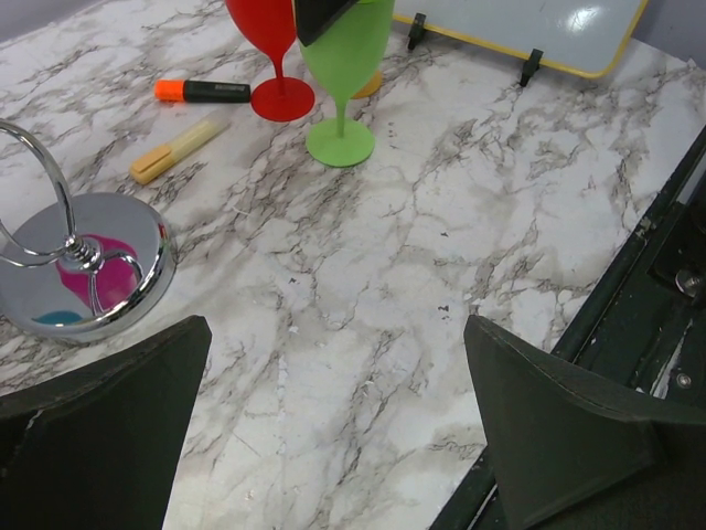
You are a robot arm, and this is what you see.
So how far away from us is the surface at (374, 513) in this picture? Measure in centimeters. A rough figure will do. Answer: ~31cm.
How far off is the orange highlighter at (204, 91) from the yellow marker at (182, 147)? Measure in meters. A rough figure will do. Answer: ~0.08m.
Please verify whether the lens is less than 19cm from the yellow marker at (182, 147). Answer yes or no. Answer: No.
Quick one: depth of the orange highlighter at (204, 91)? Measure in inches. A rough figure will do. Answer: ~19in.
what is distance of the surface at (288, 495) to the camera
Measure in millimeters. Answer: ~309mm.
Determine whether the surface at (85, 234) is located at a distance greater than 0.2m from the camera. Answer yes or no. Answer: Yes.
